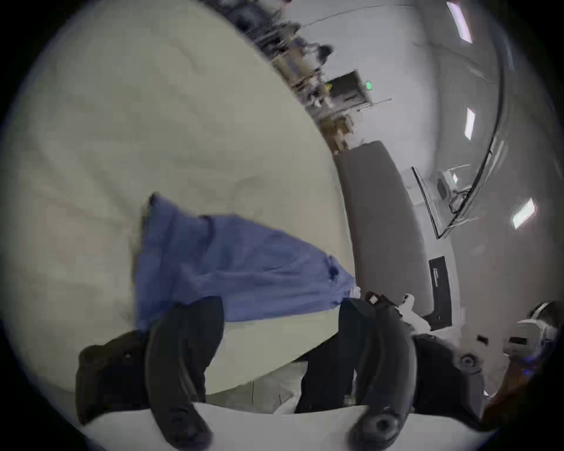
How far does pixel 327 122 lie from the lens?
16.915 ft

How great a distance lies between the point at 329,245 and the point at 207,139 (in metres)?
0.577

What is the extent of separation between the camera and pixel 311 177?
2.184ft

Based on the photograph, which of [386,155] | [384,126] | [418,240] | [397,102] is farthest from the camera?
[384,126]

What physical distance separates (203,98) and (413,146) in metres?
9.736

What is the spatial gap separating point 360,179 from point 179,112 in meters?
1.340

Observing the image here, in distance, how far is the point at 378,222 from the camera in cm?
104.2

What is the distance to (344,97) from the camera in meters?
5.157

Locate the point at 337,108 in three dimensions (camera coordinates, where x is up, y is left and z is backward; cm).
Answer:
(468.5, -221.7, -535.2)

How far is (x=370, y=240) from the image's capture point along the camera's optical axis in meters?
1.032

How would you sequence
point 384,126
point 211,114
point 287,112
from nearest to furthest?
point 211,114
point 287,112
point 384,126

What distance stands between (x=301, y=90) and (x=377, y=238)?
3872mm

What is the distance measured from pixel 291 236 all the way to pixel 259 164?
0.177m

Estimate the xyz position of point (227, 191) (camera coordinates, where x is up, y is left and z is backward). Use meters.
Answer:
(0.055, 0.087, -0.255)

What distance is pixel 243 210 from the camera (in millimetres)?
281

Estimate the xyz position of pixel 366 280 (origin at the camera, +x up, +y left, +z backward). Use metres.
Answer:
(-0.348, -0.543, -0.953)

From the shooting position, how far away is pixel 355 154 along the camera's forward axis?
135.8 centimetres

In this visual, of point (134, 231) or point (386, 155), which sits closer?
point (134, 231)

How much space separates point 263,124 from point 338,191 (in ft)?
2.951

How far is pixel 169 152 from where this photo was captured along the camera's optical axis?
0.572 feet

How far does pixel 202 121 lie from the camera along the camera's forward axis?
228mm

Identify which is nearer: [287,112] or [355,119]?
[287,112]

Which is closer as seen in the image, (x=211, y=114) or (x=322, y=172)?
(x=211, y=114)
